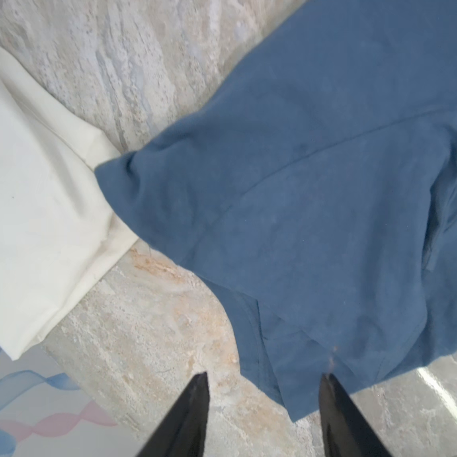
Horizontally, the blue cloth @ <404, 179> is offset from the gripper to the right.
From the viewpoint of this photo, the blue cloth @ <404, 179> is 18.0 centimeters away.
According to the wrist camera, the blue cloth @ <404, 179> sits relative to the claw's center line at 3.7 centimeters up.
